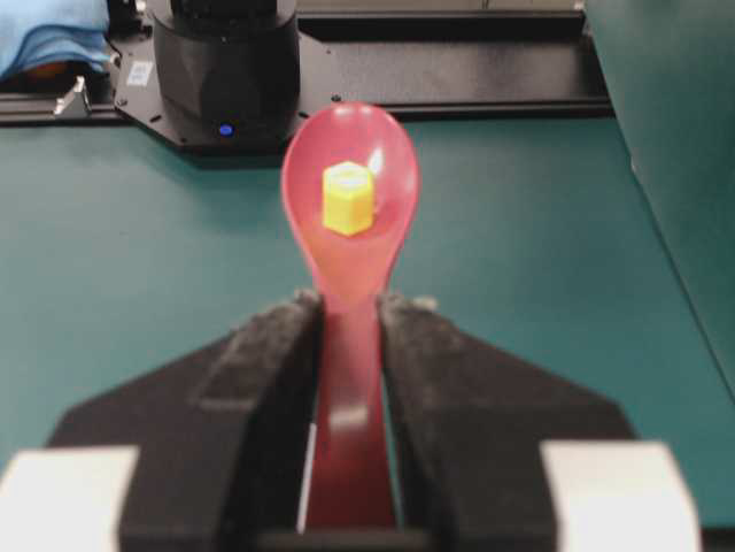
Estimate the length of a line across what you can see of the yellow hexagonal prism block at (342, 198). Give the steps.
Real size ~ 1.3 cm
Edge pixels: (323, 198), (373, 198)
Size in the image = 373 - 323 = 50 px
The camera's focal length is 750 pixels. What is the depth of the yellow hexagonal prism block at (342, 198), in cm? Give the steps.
Distance = focal length * real size / size in the image = 750 * 1.3 / 50 = 19.5 cm
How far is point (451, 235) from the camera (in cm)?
58.6
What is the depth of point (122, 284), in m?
0.534
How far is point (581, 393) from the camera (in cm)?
9.1
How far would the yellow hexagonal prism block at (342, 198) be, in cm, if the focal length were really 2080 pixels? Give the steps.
Distance = focal length * real size / size in the image = 2080 * 1.3 / 50 = 54.1 cm
